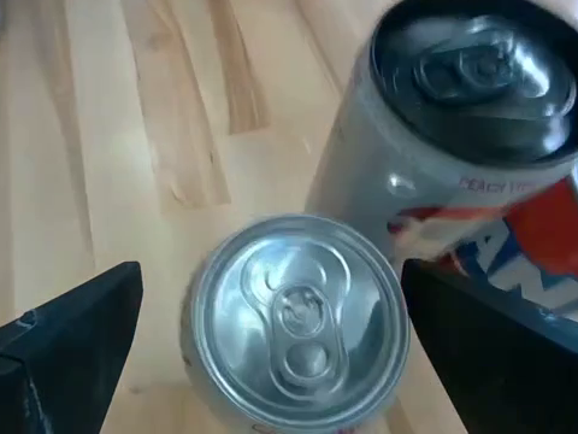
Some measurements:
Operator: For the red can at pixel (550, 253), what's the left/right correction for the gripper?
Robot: Right: 8.7 centimetres
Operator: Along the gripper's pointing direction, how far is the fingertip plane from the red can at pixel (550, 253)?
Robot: Approximately 1.5 centimetres
